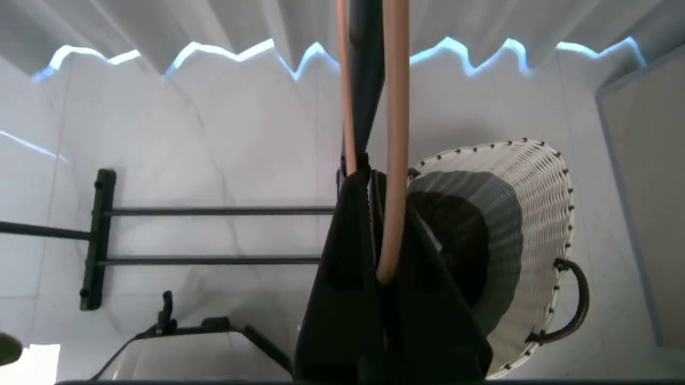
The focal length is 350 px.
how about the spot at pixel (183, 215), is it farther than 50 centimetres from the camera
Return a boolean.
true

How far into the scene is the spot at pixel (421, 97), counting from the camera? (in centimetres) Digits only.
109.8

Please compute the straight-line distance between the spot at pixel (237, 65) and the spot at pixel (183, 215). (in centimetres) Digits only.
50.2

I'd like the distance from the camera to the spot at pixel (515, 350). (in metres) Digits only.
0.543

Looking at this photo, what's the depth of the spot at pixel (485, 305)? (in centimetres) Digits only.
75.5

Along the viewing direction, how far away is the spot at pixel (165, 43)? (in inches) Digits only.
40.3

